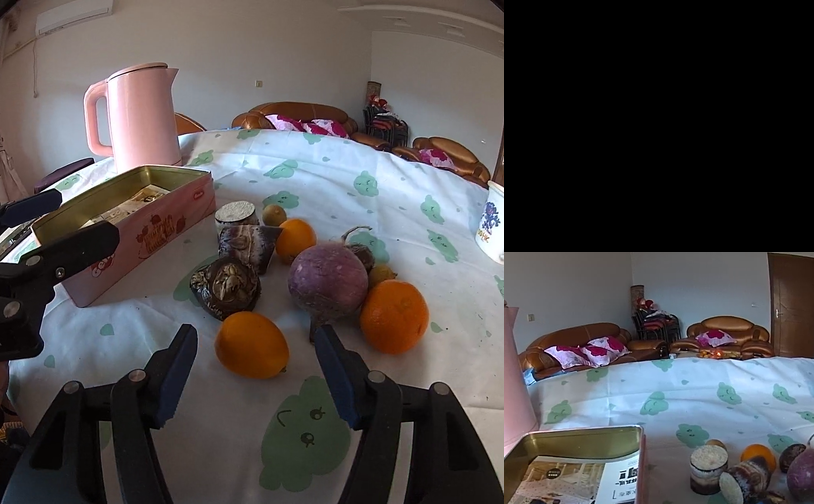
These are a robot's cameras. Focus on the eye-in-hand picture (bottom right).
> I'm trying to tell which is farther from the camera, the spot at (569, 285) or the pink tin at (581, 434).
spot at (569, 285)
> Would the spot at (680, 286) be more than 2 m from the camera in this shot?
yes
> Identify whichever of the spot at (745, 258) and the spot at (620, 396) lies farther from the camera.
spot at (745, 258)
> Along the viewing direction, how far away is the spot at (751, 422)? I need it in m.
0.35
